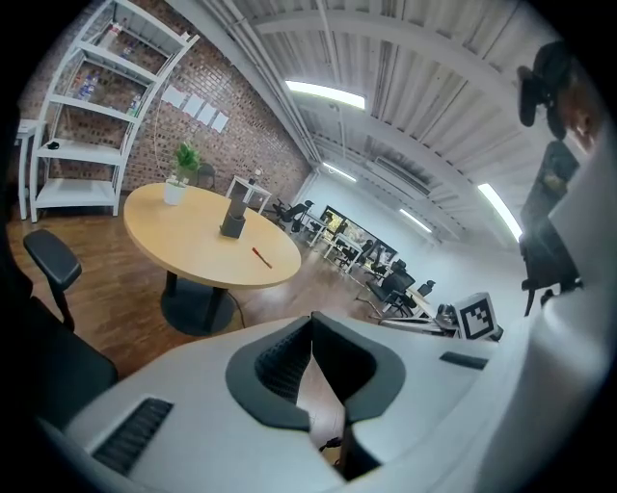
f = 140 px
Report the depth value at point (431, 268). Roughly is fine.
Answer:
Looks like 12 ft.
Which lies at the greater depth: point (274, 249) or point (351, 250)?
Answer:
Point (351, 250) is further away.
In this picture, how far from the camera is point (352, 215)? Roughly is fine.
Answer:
Maybe 15 ft.
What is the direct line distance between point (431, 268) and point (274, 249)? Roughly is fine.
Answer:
roughly 17 ft
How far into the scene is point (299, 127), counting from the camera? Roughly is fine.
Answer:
The camera is 10 ft from point (299, 127).
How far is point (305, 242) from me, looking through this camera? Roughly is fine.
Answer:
About 14 ft.
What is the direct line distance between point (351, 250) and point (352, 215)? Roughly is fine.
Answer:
Approximately 4 ft.
